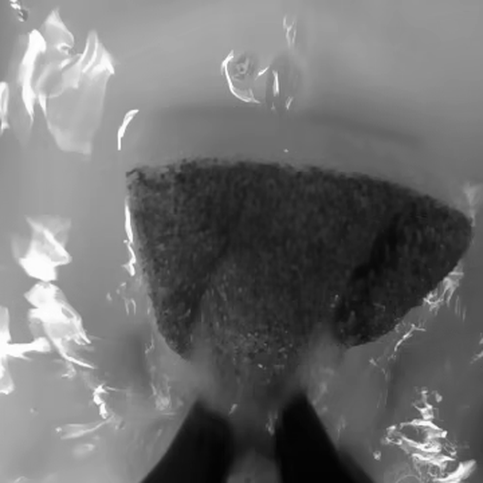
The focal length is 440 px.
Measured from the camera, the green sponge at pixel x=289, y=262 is 3.4 inches away.
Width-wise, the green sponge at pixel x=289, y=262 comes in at 2.3 inches.
